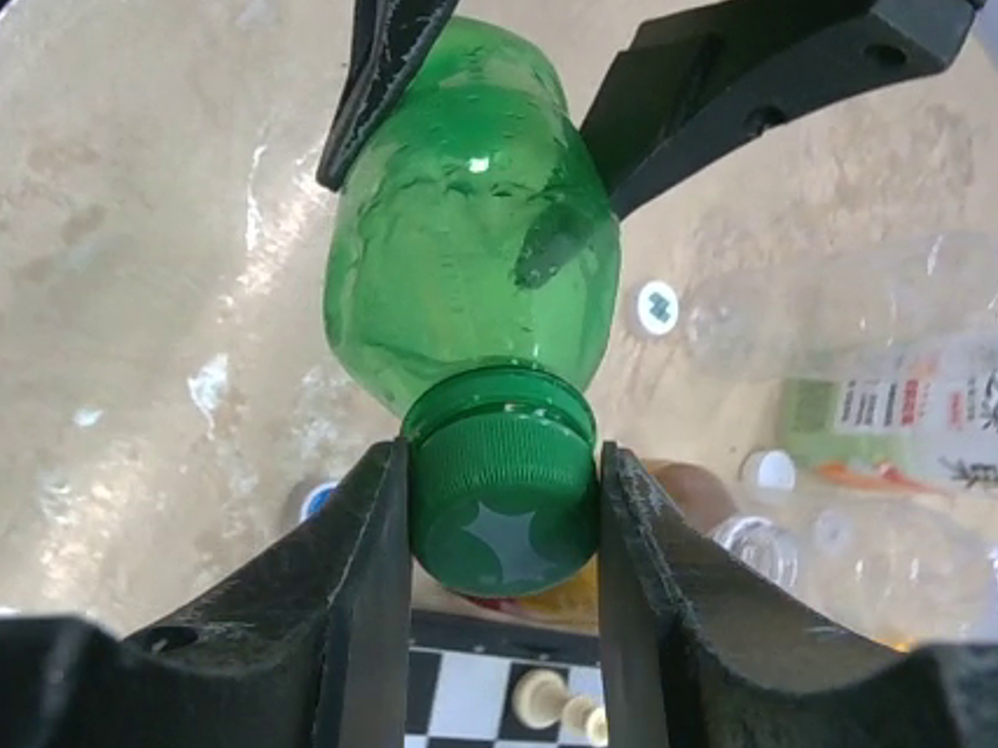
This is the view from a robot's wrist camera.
Prompt: With a dark bar growing down from the image's top, would the green bottle near [475, 260] stay uncovered longer than the green cap near [501, 438]?
A) no
B) yes
Response: A

Prompt: Would the white cap near [770, 473] lead if the white cap near [770, 473] and the green bottle near [475, 260] got reeled in toward the camera together?
A) yes
B) no
Response: B

Prompt: To push the white cap near [770, 473] off the farther of the photo's left and right edges, which side of it do I poke, left or right?
A) right
B) left
Response: A

Prompt: If a detector's box for the green cap near [501, 438] landed squarely on the white cap near [770, 473], is the box displaced to the right or left of where it belongs?
A) right
B) left
Response: A

Prompt: Considering only the white cap near [770, 473] and the green bottle near [475, 260], is the green bottle near [475, 260] in the foreground or the background?
A) the background
B) the foreground
Response: B

